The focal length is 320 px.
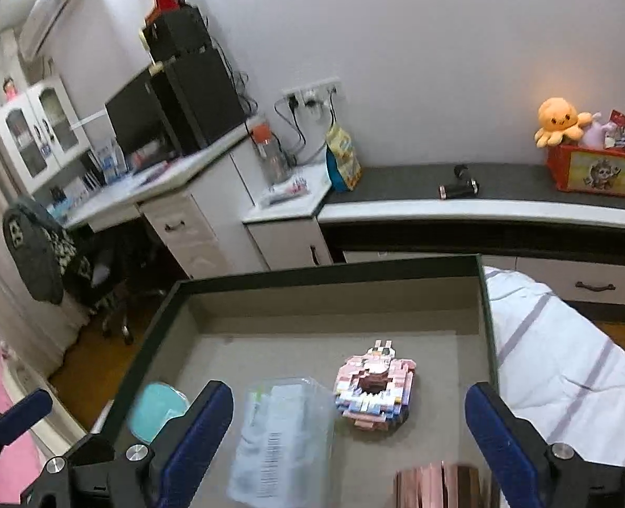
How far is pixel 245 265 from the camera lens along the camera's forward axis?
4.011 ft

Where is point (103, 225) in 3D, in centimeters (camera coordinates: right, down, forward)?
(-99.9, -16.9, 131.1)

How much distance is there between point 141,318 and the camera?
5.761ft

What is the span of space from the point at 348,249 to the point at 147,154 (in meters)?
1.311

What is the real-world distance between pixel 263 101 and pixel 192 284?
3.848ft

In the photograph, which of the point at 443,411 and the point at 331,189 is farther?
the point at 331,189

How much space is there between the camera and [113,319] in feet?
6.204

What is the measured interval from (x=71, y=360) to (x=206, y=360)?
2286 mm

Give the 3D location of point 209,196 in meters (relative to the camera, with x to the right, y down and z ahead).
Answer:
(-0.353, -0.203, 1.059)

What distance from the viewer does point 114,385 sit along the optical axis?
1.394m

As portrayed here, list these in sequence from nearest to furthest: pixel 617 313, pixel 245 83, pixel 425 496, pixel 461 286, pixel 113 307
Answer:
pixel 425 496, pixel 461 286, pixel 617 313, pixel 245 83, pixel 113 307

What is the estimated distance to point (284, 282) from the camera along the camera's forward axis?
0.886ft

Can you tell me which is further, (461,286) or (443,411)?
(461,286)

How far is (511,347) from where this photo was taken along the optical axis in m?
0.193

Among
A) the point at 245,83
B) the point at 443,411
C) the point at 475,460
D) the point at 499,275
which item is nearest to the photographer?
the point at 475,460

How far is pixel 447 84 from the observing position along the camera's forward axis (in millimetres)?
942

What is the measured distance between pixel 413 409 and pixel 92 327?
2.502 m

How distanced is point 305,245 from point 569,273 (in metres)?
0.907

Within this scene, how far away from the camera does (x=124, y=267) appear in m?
1.583

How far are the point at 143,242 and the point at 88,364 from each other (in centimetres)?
87.7

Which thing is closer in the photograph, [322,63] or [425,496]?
[425,496]

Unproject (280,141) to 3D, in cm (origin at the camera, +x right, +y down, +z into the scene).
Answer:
(-14.7, -48.8, 134.3)

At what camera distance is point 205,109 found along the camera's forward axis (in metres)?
1.078
